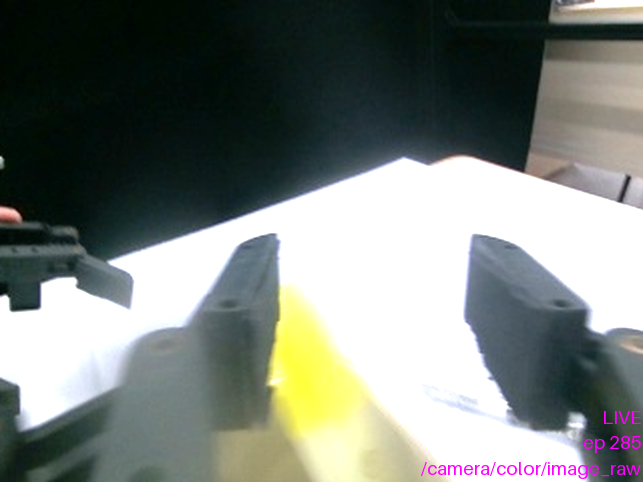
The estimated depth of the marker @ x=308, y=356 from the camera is 148 mm.
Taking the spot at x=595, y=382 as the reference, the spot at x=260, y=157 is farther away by 808 mm.
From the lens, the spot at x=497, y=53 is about 1180 mm away.
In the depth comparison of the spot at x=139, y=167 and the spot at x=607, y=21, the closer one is the spot at x=139, y=167.
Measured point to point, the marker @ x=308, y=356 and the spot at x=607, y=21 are 1199 mm apart.
